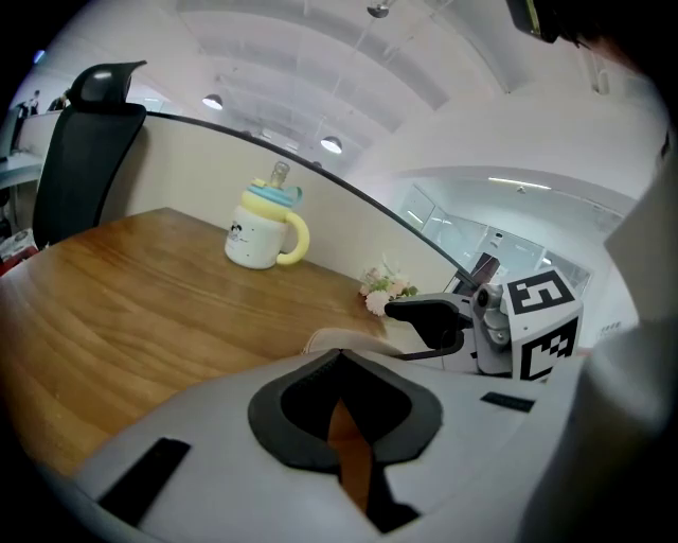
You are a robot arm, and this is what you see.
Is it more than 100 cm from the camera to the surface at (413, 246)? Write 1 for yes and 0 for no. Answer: 0
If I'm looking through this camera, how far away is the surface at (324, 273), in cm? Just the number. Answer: 47.8
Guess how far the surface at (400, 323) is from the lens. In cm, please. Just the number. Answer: 40.4
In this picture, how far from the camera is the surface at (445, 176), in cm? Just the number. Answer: 178.6
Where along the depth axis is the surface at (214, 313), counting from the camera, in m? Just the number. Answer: 0.170
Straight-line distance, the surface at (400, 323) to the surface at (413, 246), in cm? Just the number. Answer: 34.6
